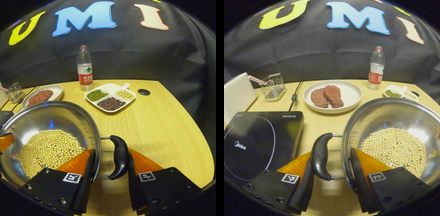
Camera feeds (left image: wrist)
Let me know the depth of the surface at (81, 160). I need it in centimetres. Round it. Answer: 10 centimetres.
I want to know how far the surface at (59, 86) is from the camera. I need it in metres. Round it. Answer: 0.41 metres.
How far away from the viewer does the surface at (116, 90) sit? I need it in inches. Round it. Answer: 15 inches.
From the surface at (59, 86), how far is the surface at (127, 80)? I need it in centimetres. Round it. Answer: 35 centimetres.
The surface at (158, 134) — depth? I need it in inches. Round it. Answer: 8 inches.
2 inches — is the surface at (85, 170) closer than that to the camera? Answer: No.
